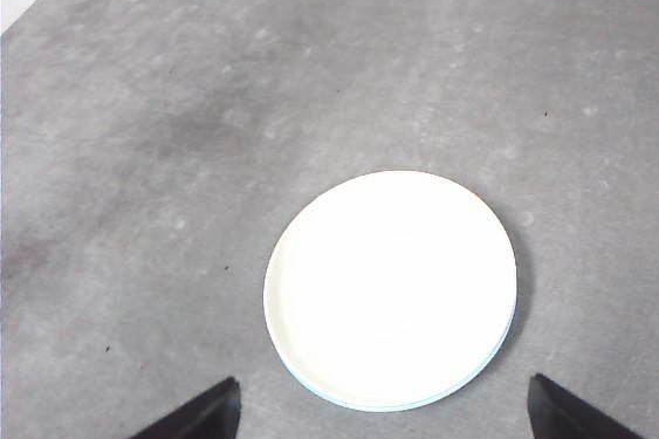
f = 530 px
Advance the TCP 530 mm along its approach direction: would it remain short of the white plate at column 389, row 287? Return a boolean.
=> false
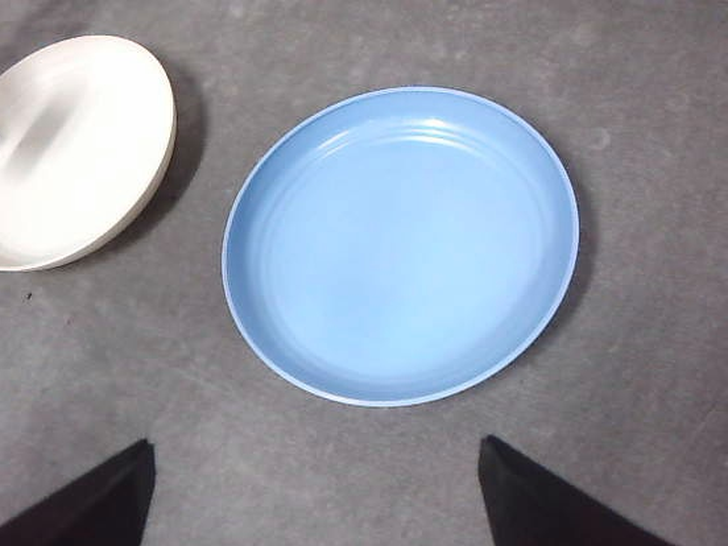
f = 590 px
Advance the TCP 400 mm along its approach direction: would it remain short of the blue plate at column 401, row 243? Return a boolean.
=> false
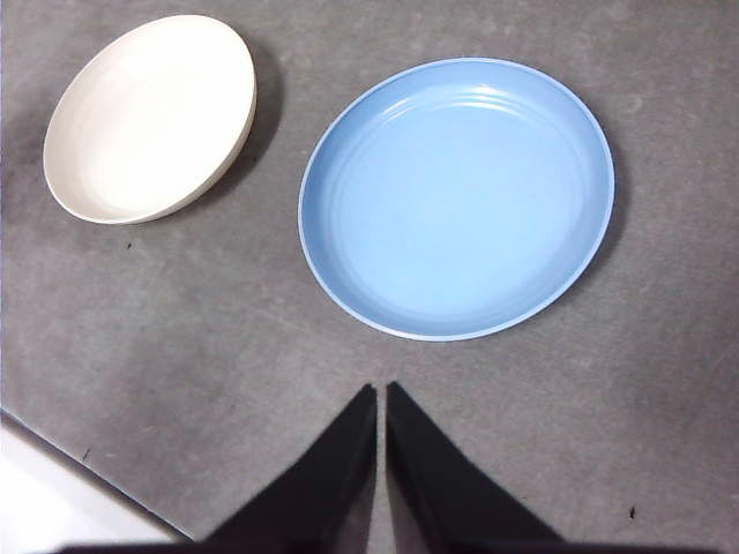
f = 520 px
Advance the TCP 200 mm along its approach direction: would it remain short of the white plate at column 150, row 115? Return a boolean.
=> true
